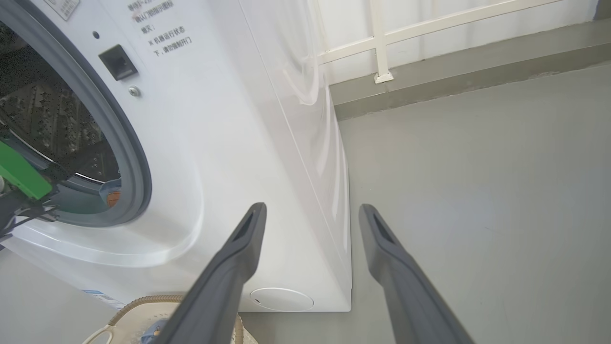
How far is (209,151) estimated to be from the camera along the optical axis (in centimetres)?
18.2

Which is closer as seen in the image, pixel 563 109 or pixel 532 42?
pixel 563 109

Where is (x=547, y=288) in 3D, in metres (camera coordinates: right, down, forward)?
(0.354, 0.169, 0.324)

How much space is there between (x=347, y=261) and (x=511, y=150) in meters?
0.469

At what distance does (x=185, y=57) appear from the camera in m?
0.136

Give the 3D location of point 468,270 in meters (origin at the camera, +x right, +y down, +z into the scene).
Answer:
(0.270, 0.162, 0.382)

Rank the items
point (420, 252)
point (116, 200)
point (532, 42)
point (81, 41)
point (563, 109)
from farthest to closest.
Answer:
1. point (532, 42)
2. point (563, 109)
3. point (420, 252)
4. point (116, 200)
5. point (81, 41)

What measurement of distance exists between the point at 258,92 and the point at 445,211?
1.522 ft

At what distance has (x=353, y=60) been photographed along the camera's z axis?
817mm

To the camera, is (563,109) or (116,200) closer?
(116,200)

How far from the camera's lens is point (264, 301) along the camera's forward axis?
376mm

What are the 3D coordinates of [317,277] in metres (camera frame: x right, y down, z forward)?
(0.014, 0.135, 0.299)

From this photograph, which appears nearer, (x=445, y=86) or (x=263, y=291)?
(x=263, y=291)

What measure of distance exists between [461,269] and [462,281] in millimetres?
19

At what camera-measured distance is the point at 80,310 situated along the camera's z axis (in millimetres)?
568

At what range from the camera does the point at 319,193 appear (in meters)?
0.280

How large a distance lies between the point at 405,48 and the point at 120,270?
972 millimetres

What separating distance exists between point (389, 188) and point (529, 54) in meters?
0.624

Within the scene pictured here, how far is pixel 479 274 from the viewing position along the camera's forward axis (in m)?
0.371

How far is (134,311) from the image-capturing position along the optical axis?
0.396 m

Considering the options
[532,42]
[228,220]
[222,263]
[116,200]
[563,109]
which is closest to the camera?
[222,263]

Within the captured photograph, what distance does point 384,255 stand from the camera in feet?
0.247
